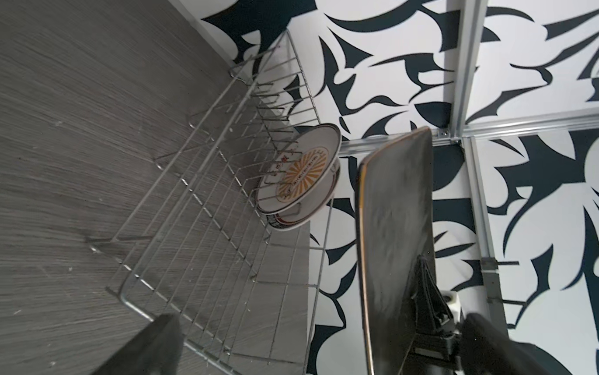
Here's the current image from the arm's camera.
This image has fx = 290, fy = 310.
Question: What's the distance between the surface at column 166, row 203 and the dish rack near column 232, row 231?
Answer: 5.6 in

Question: What's the distance between the surface at column 564, row 349 and the surface at column 475, row 249?
Answer: 9.4 in

Question: What's the distance between the surface at column 294, row 144 and the surface at column 202, row 13?
Answer: 10.8 in

Question: What's the distance between the surface at column 523, row 297 and the surface at column 454, row 112?
Answer: 16.7 in

Question: Please compare the surface at column 564, row 349 and the dish rack near column 232, row 231 and say which is nearer to the camera.
Answer: the dish rack near column 232, row 231

